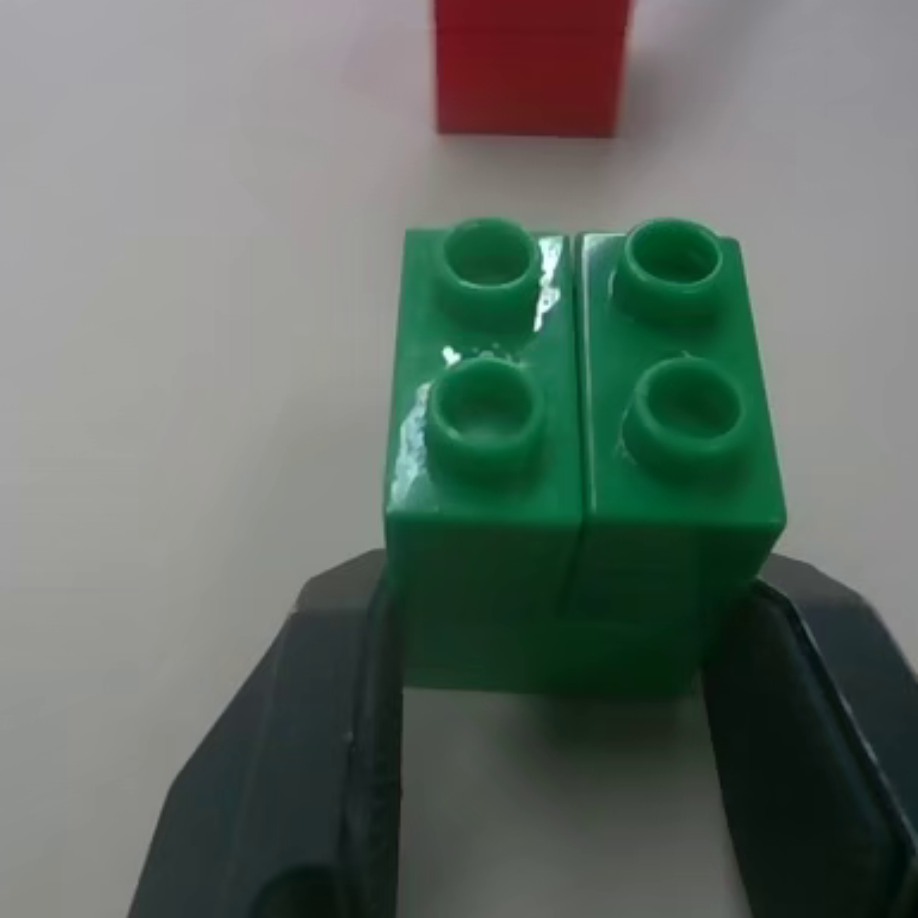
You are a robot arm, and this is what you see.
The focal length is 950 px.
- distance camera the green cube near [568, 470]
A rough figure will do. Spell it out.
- three inches
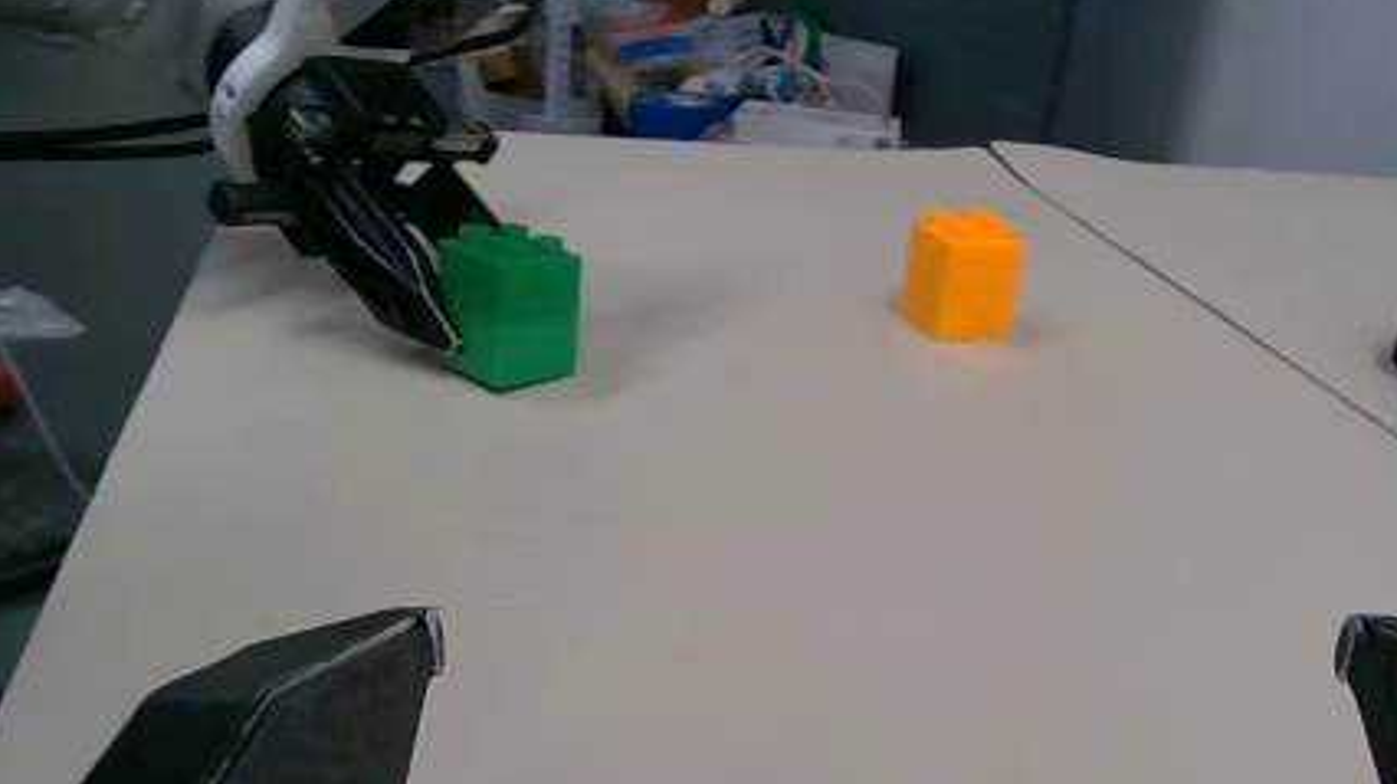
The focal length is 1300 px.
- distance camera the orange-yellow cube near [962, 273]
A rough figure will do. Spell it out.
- eighteen inches
